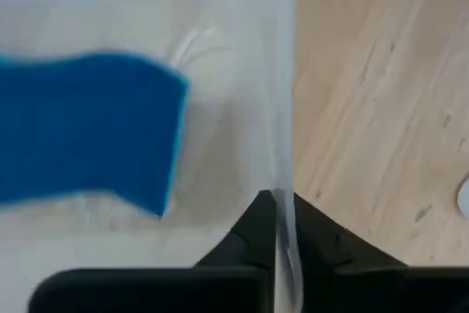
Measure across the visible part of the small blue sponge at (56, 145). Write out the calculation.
Physical size ≈ 6.6 cm
Edge pixels: (50, 194), (67, 59)
Apparent size = √((67 − 50)² + (194 − 59)²) = 136 px
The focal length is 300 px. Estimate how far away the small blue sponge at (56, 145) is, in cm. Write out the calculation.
Distance = focal length × physical size / apparent size = 300 × 6.6 / 136 = 14.6 cm
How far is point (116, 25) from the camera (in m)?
0.142
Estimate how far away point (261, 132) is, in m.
0.157
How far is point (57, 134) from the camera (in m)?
0.143
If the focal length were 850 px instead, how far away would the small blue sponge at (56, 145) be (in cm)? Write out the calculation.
Distance = focal length × physical size / apparent size = 850 × 6.6 / 136 = 41.2 cm
